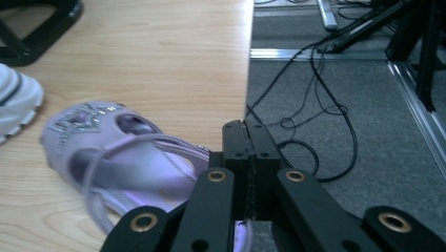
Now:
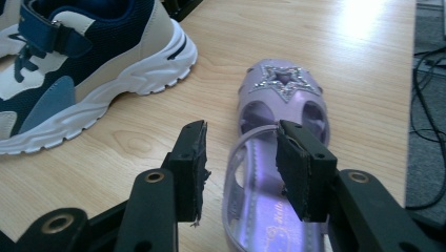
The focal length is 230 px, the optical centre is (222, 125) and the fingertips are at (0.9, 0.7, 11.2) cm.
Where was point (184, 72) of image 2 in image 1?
[27, 117]
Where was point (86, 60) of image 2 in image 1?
out of view
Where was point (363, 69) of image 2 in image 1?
[208, 73]
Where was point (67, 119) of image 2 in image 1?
out of view
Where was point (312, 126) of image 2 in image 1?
[140, 131]
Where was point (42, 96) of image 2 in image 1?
out of view
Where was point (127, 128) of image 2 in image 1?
out of view
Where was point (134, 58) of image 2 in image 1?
out of view
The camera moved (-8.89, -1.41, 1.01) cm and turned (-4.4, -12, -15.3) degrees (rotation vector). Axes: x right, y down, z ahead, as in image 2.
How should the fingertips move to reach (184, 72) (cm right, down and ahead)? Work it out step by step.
Match in image 1: (27, 117)
Lens distortion: small
Corrected for the turn = (27, 117) rotated by (4.4, 12, 15.3) degrees = (106, 62)
Disparity in x = 106 - 184 = -78 px
Pixels from centre = 106 - 222 = -116 px
Depth = (focal length · move right - pixels from centre · move ahead) / disparity = (230 · (-8.89) - (-116) · 1.01) / (-78) = (-2044.7 - (-117.16)) / (-78) = -1927.54 / (-78) = 24.7 cm
Right of the camera = (x - centre x) · depth / focal length = (184 - 222) · 24.7 / 230 = -4.1 cm
Down from the camera = (y - centre y) · depth / focal length = (72 - 125) · 24.7 / 230 = -5.7 cm
Offset = (right, down, depth) - fingertips = (-4.1, -5.7, 24.7) - (0.9, 0.7, 11.2) = (-5.0, -6.4, 13.5) cm
If I closed now, would that point be between the fingertips? no
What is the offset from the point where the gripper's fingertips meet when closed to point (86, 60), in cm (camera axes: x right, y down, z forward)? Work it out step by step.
Match in image 1: out of view, so can't triangulate
Estimated depth ≈ 18.6 cm
Right of the camera = (x - centre x) · depth / focal length = (86 - 222) · 18.6 / 230 = -11.0 cm
Down from the camera = (y - centre y) · depth / focal length = (60 - 125) · 18.6 / 230 = -5.3 cm
Offset = (right, down, depth) - fingertips = (-11.0, -5.3, 18.6) - (0.9, 0.7, 11.2) = (-11.9, -6.0, 7.4) cm
If I closed now, would that point be between the fingertips? no
